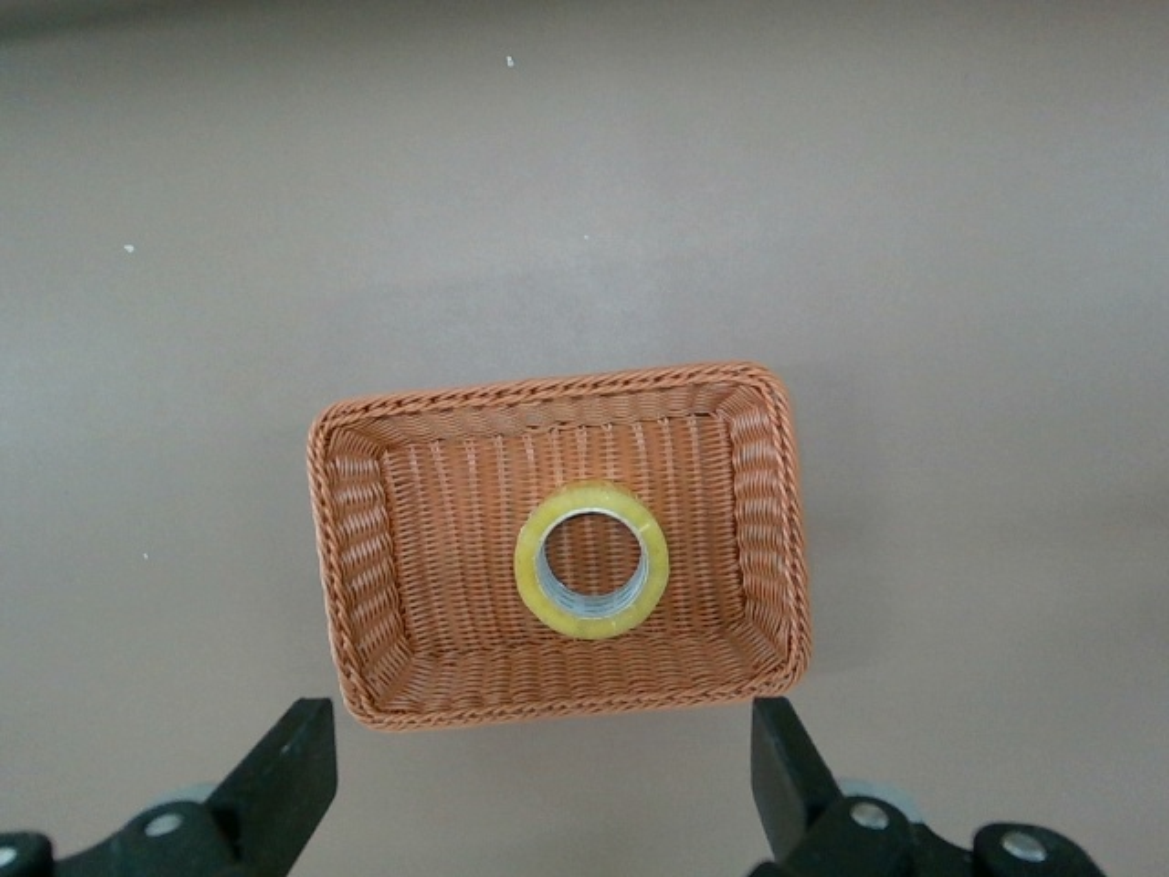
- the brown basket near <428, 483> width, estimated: 24 cm
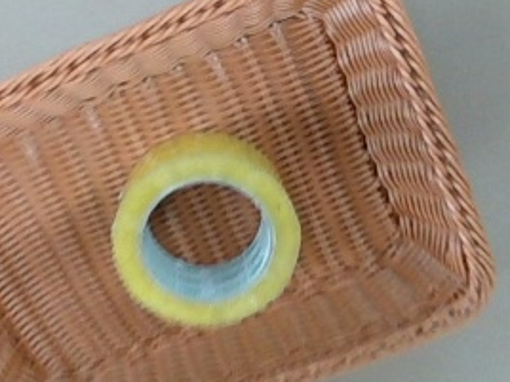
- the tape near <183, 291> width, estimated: 11 cm
